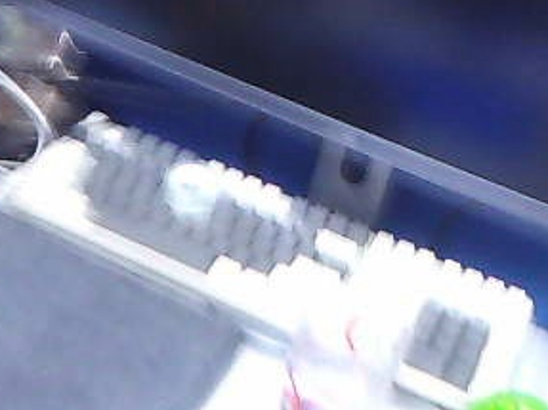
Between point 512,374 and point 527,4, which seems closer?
point 527,4

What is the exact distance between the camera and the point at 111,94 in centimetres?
85.0

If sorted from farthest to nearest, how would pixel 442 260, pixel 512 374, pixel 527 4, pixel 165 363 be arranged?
pixel 442 260 > pixel 512 374 > pixel 165 363 > pixel 527 4

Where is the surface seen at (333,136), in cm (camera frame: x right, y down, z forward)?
(4.4, -5.1, 63.8)

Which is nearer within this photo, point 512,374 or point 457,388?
point 457,388

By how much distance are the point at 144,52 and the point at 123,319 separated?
205 mm

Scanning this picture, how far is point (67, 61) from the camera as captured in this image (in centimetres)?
77.5

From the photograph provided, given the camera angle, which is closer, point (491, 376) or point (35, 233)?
point (491, 376)

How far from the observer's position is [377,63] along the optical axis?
1.979ft

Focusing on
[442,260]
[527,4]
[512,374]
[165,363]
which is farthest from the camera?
[442,260]

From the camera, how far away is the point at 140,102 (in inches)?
33.37

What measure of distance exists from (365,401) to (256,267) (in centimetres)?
17.2

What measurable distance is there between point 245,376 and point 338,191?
0.634 feet

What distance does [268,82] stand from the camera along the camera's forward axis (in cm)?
64.4

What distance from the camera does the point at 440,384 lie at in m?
0.629

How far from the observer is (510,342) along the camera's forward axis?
0.665 metres

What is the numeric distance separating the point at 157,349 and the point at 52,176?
8.54 inches

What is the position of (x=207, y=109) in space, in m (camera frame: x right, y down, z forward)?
(-0.064, -0.092, 0.836)

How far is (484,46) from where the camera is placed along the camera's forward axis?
1.865 ft

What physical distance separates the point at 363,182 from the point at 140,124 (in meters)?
0.251

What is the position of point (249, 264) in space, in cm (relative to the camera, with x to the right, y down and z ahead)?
(-2.0, 4.8, 70.2)

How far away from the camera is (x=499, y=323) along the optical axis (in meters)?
0.679

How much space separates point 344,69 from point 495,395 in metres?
0.251
